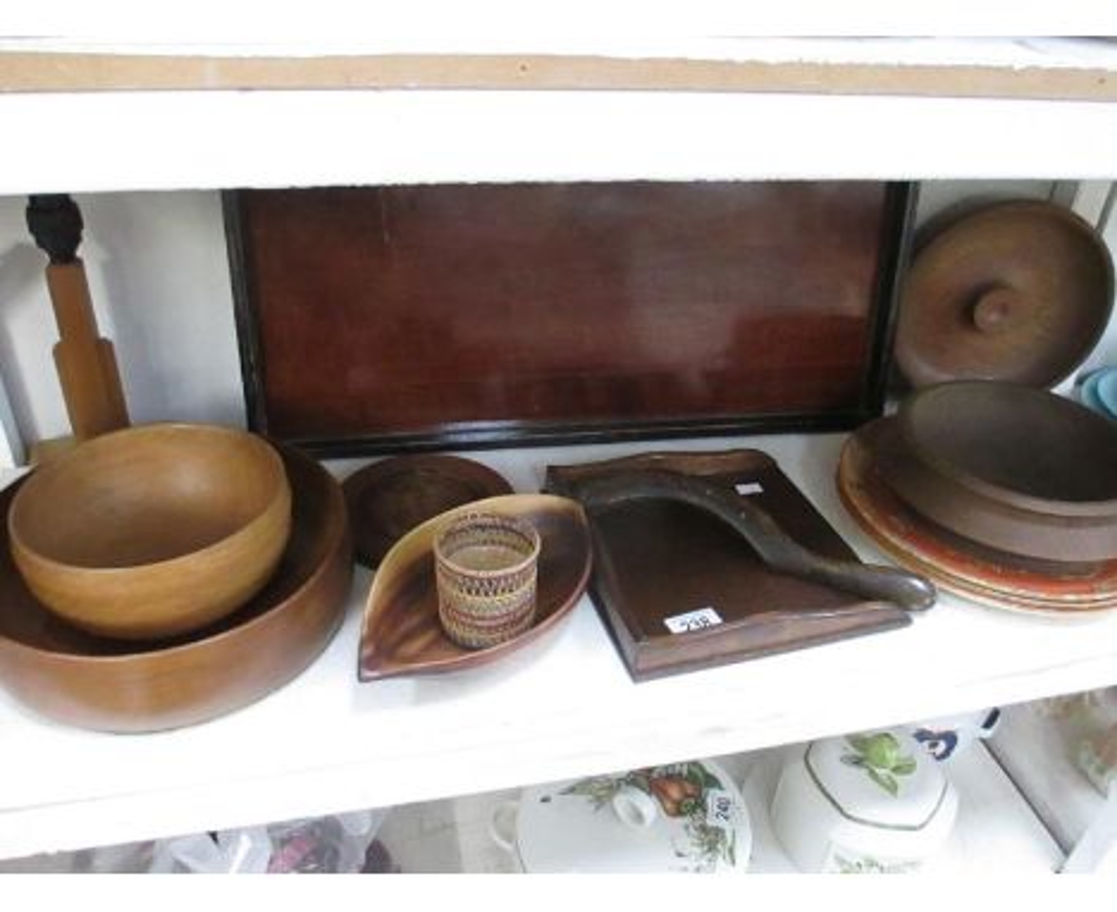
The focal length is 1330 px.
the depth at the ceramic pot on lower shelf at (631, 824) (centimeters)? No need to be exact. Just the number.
125
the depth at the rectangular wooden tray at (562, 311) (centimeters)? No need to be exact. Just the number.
113
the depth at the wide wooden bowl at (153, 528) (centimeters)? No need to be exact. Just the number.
97
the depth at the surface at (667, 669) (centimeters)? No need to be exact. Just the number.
98
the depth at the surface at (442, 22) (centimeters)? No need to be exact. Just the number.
77
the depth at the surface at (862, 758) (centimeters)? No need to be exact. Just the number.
130
